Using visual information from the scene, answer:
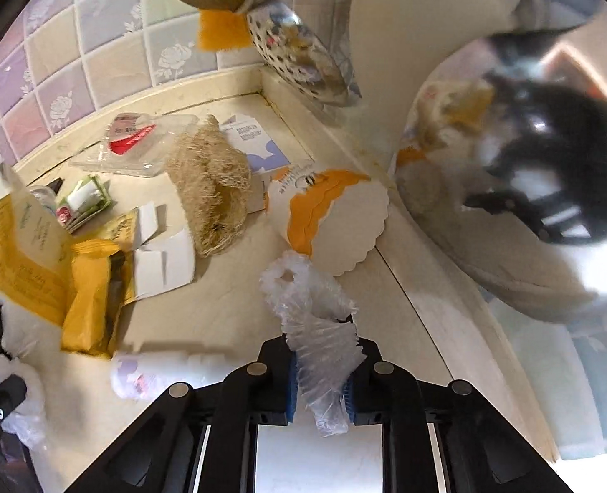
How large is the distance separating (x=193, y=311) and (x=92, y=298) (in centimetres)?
6.1

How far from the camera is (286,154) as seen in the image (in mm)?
209

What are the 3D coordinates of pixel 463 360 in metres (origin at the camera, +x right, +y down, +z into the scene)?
(0.083, 0.059, 0.107)

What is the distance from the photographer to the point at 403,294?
140 millimetres

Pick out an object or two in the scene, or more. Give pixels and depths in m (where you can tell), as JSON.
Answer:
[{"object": "loofah", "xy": [209, 183], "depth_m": 0.115}, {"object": "pleated clear wrapper", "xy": [318, 334]}, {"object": "clear blister pack", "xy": [139, 141]}]

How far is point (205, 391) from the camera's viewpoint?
0.071 meters

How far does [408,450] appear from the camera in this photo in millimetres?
41

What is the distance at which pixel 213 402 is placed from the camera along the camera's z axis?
6.7 centimetres

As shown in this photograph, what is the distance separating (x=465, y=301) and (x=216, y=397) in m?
0.112

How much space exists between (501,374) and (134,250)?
223mm

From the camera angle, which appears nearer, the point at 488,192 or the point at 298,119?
the point at 488,192

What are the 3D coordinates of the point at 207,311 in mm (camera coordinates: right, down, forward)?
(-52, 35, 130)

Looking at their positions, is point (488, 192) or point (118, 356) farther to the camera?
point (118, 356)

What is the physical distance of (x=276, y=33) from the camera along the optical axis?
11.5cm

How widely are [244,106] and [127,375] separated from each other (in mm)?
289

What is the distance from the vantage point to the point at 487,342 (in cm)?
9.2

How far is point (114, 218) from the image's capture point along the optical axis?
0.166 meters

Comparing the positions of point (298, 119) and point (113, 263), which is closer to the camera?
point (113, 263)
